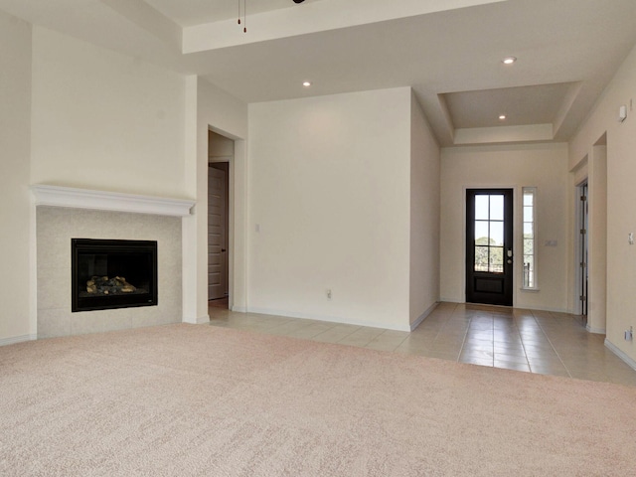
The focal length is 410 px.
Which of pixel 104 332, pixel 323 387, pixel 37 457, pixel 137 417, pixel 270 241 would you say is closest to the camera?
pixel 37 457

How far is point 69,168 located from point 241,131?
234 centimetres

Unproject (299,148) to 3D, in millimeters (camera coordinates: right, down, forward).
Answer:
(-251, -1226, 5574)

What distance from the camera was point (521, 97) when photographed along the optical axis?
5582 mm

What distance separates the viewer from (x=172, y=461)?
1.84 m

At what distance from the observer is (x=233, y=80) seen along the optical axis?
16.4 ft

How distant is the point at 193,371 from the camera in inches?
122

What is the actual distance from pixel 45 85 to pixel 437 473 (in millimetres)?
4508

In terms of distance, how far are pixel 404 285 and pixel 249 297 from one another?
224 centimetres

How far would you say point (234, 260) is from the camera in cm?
598

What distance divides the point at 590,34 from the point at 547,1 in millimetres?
765

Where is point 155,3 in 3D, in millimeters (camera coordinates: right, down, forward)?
(-1508, -2181, 3795)

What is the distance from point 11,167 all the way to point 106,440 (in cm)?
290

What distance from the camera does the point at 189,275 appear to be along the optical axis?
16.2 ft

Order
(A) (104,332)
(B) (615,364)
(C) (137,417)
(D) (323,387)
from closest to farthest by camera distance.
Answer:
1. (C) (137,417)
2. (D) (323,387)
3. (B) (615,364)
4. (A) (104,332)

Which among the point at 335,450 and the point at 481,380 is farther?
the point at 481,380

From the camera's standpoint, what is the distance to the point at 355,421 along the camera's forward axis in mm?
2289

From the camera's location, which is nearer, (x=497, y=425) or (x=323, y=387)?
(x=497, y=425)

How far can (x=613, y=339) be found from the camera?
4105 mm

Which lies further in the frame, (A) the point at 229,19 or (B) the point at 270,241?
(B) the point at 270,241

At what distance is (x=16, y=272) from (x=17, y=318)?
42 centimetres

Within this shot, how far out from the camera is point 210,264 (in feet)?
23.2

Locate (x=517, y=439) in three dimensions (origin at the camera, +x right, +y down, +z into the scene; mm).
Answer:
(1032, 1043, 2119)
